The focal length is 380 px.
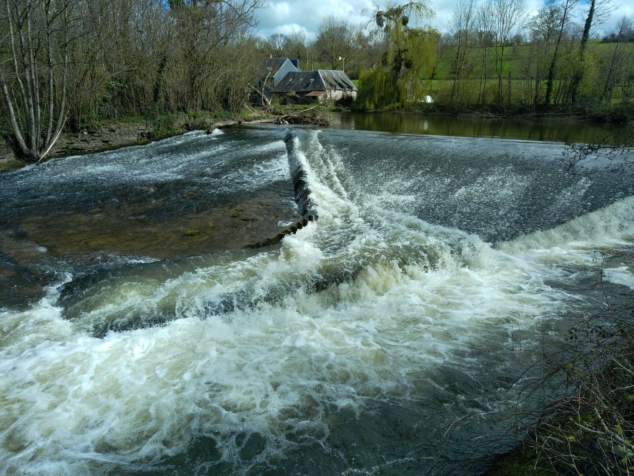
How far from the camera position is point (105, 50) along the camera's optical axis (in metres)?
15.9

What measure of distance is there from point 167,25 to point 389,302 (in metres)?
19.5

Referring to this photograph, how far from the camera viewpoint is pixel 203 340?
4.61 metres

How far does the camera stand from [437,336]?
466cm

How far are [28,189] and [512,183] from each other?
12822 mm

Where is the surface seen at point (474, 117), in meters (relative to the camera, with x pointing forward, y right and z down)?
(30.94, 12.84, -9.81)

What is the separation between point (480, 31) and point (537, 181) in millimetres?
35231

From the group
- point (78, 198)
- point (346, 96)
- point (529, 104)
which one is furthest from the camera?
point (346, 96)

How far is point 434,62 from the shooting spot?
31219 millimetres

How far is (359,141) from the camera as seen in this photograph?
14.8 meters

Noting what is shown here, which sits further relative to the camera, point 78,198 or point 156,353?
point 78,198

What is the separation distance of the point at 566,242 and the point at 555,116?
25074 millimetres

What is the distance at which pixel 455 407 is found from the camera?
3545 mm

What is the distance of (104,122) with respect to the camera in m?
16.6

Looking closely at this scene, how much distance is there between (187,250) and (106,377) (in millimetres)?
3122

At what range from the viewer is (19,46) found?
42.1 feet

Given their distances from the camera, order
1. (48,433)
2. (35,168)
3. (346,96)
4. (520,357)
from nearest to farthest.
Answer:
(48,433) → (520,357) → (35,168) → (346,96)

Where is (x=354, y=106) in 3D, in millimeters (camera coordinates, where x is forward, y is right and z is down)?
(37438, 3722, -12920)

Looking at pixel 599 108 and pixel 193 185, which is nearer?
pixel 193 185

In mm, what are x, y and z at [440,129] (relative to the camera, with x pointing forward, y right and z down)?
(21219, 6903, -6042)

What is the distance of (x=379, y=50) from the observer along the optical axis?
36.1 metres

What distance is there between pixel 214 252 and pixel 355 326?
9.69ft

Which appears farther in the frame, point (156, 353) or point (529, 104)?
point (529, 104)
